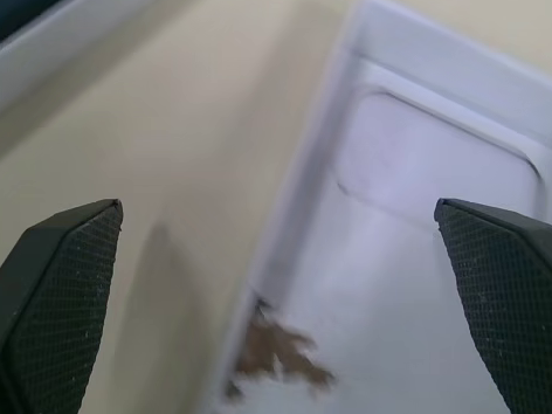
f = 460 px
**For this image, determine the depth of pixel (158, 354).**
0.108 m

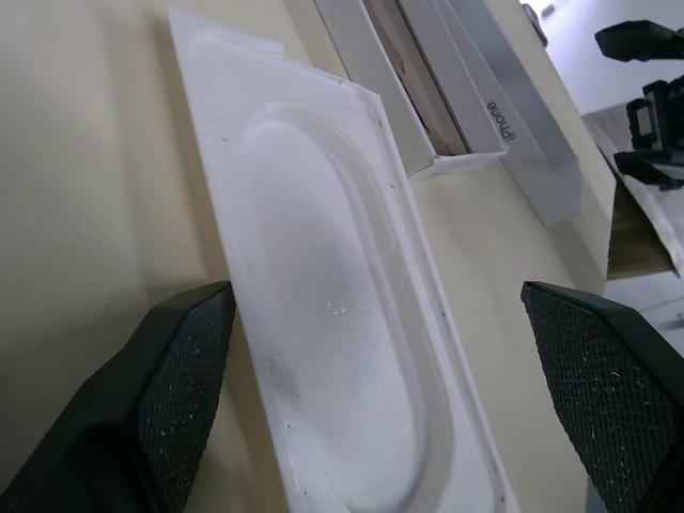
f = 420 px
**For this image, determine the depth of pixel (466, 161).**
0.231 m

